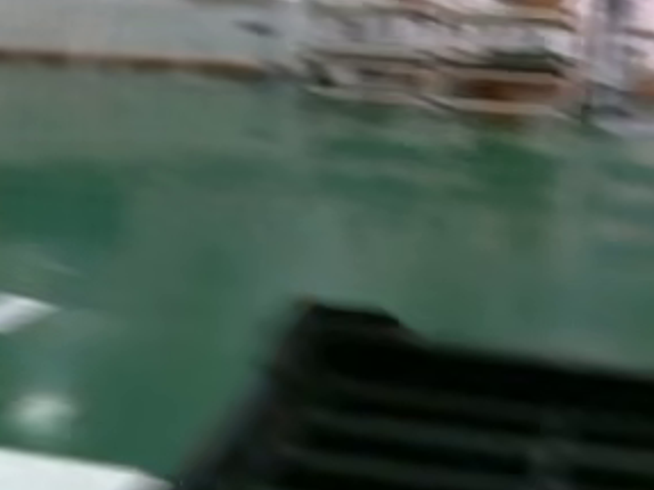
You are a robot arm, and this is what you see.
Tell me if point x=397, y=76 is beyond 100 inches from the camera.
yes
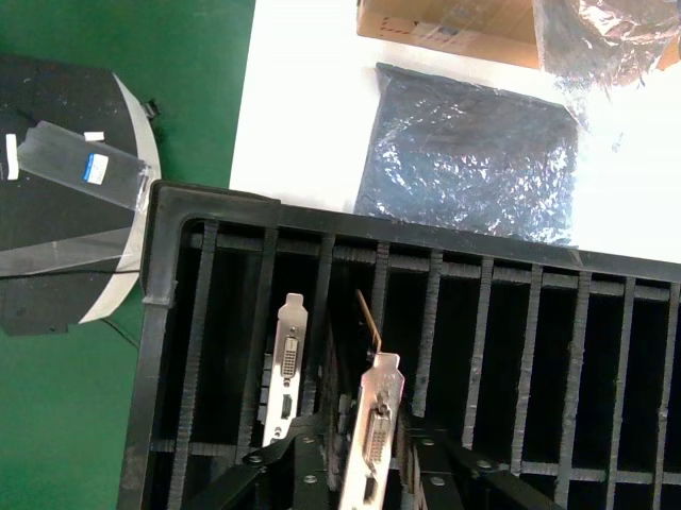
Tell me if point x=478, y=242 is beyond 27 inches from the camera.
no
